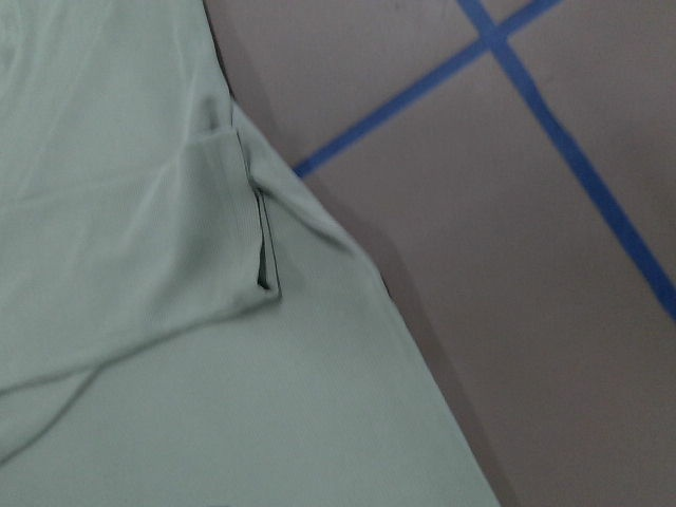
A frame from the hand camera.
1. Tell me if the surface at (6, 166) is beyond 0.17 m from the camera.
yes
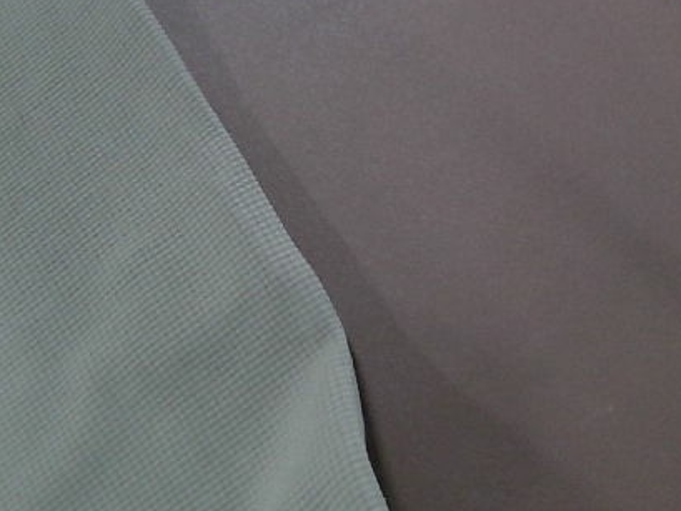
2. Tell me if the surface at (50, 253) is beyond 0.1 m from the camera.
yes
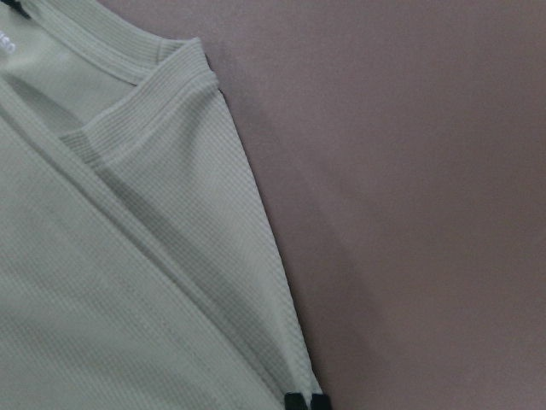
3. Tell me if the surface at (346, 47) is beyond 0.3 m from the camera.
no
